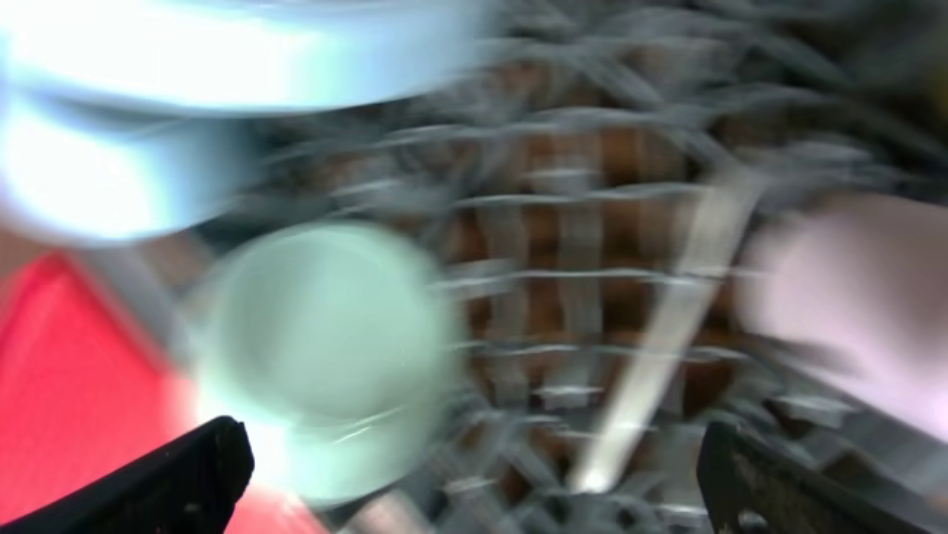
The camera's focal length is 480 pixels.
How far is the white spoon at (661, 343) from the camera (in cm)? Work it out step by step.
Actual size ≈ 17.0 cm
Endpoints: (595, 492), (741, 167)
Size in the image = √((741 - 595)² + (492 - 167)²) = 356 px
Depth = focal length × actual size / size in the image = 480 × 17.0 / 356 = 22.9 cm
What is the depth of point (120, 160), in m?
0.210
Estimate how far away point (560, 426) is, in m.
0.245
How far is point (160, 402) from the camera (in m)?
0.331
